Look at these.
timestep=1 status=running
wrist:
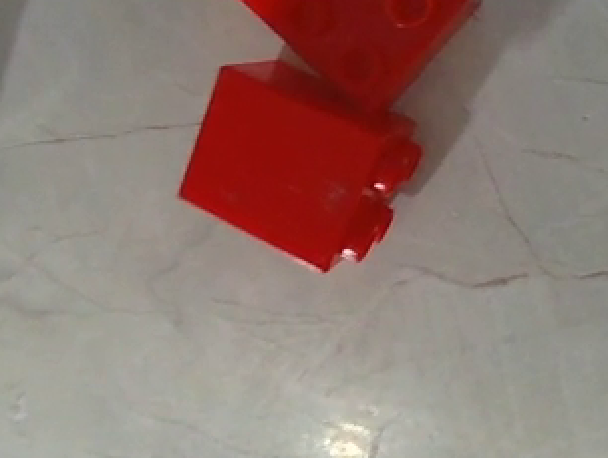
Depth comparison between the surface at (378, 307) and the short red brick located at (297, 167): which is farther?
The surface at (378, 307) is the farther one.

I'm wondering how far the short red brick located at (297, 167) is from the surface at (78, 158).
~0.08 meters

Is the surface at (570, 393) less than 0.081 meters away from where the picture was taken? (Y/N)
N.

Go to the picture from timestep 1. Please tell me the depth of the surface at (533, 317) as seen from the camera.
0.19 meters.

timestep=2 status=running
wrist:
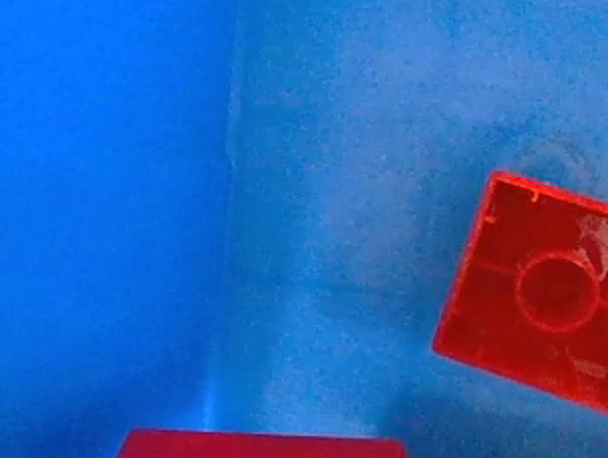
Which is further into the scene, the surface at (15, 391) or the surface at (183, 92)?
It would be the surface at (183, 92).

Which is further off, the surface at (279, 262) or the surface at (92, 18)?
Probably the surface at (279, 262).

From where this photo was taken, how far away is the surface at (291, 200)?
0.16 meters, roughly.

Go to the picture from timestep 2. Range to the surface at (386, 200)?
Looks like 0.16 meters.

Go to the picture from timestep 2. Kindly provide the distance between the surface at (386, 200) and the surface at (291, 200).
roughly 0.02 meters

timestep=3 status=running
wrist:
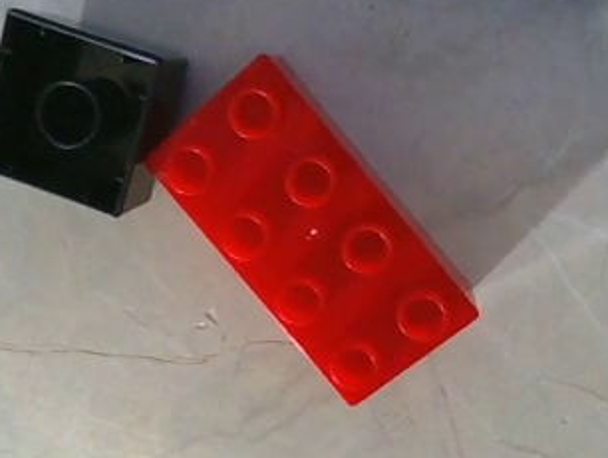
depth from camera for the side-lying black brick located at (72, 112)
Roughly 0.15 meters.

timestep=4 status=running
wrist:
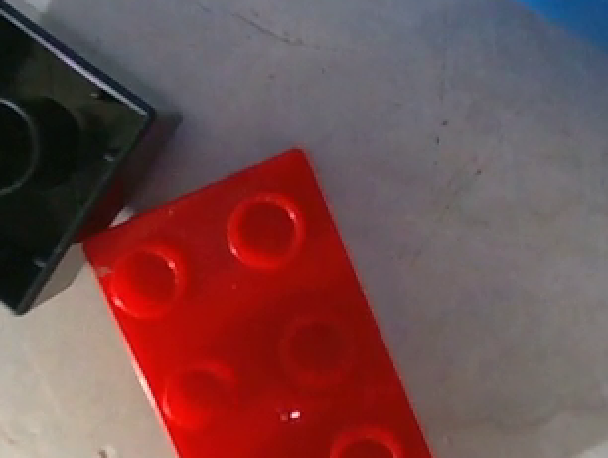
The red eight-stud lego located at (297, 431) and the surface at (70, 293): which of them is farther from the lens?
The surface at (70, 293) sits farther back.

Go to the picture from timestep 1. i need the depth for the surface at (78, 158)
Looks like 0.22 meters.

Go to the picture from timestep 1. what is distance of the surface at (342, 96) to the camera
Looks like 0.17 meters.

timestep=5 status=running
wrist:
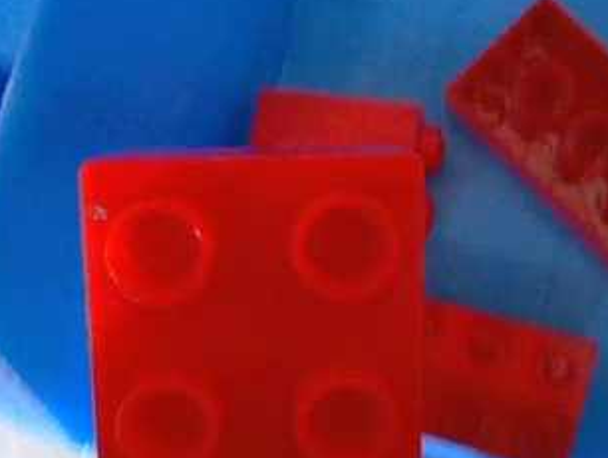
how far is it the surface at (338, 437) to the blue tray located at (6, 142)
Around 0.07 meters.

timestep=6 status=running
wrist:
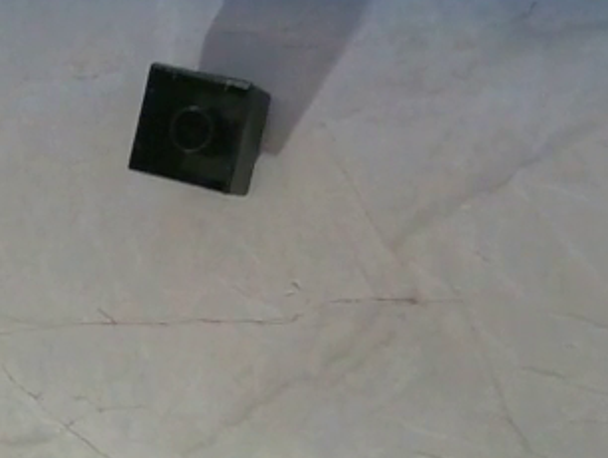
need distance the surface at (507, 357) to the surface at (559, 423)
Close to 0.02 meters.

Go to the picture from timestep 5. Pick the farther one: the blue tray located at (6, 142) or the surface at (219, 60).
I'd go with the surface at (219, 60).

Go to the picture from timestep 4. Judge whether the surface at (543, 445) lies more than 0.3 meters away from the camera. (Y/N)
N.

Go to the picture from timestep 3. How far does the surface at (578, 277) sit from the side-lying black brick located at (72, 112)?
The distance is about 0.11 meters.

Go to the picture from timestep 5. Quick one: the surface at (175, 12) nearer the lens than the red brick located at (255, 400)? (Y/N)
N.

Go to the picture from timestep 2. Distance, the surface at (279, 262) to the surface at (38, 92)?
Approximately 0.08 meters.

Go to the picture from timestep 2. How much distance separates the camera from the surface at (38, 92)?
The camera is 0.09 meters from the surface at (38, 92).

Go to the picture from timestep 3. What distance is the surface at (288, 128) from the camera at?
Looks like 0.14 meters.

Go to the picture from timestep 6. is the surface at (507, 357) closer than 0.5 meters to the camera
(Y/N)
Y.

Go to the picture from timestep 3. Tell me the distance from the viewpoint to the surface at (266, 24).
The surface at (266, 24) sits about 0.16 meters away.

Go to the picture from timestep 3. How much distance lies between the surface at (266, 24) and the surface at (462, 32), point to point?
Roughly 0.04 meters.

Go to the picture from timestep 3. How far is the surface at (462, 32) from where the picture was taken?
Its depth is about 0.16 meters.

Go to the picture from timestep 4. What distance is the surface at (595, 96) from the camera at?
The depth is 0.12 meters.

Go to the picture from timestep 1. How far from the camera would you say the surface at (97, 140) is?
Depth: 0.22 meters.

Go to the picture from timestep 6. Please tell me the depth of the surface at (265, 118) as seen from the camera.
Its depth is about 0.23 meters.

